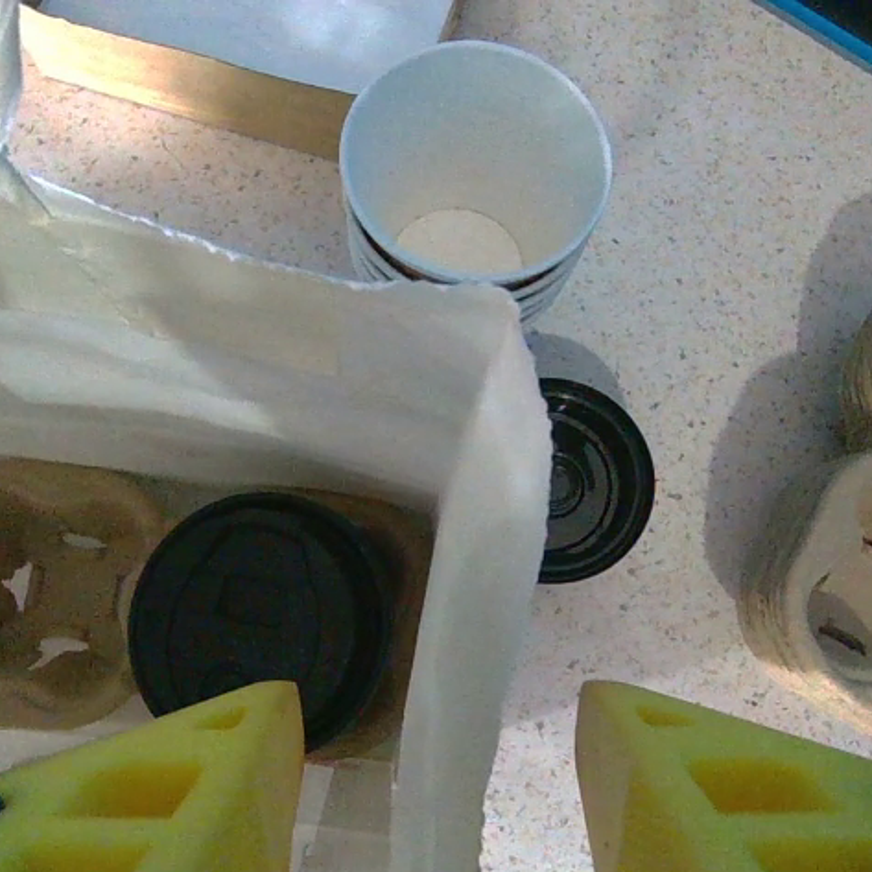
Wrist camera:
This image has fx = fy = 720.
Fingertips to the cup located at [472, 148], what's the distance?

Around 242 mm

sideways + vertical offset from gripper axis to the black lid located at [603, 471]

Right 77 mm, then down 81 mm

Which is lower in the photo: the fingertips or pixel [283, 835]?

Pixel [283, 835]

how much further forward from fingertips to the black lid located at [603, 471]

Around 220 mm

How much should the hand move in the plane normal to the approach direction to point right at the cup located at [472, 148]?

Right 15 mm, then up 54 mm

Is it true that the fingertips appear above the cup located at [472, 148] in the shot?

No

